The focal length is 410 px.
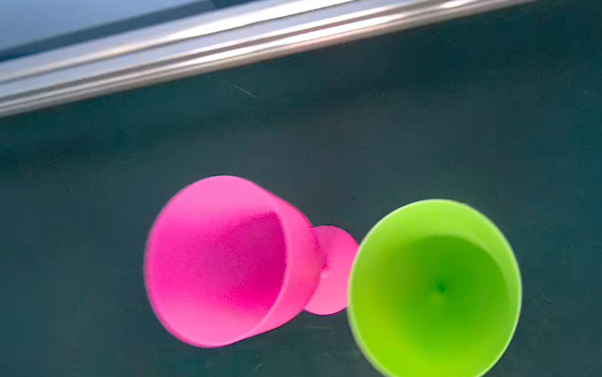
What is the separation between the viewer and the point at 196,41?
36.5cm

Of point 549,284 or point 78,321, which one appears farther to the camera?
point 78,321

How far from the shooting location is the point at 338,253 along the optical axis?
370 millimetres

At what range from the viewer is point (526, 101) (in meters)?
0.330

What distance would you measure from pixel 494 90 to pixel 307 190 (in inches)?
7.49

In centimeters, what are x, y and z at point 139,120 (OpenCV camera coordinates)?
(-15.9, -6.4, 48.0)

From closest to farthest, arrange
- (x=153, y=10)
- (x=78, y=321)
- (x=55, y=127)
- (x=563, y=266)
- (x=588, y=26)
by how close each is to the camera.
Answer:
(x=563, y=266)
(x=588, y=26)
(x=153, y=10)
(x=78, y=321)
(x=55, y=127)

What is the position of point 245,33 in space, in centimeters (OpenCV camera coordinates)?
(-3.8, -11.3, 34.6)

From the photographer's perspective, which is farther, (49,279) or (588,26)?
(49,279)

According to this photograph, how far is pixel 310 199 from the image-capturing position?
39.3 cm

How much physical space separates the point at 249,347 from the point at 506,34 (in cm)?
35.3

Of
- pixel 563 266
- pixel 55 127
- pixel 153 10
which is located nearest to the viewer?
pixel 563 266

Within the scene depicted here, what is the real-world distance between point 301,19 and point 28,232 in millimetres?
368

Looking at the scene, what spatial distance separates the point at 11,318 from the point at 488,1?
21.13 inches

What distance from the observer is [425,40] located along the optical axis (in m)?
0.375

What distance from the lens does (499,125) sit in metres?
0.335

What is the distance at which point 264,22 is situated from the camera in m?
0.342

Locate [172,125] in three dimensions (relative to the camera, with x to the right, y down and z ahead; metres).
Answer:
(-0.123, -0.059, 0.464)

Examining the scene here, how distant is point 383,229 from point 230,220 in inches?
4.30

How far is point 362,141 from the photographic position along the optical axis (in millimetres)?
383

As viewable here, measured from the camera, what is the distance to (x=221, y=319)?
0.812 feet

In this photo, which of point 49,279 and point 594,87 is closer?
point 594,87

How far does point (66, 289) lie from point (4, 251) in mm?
88
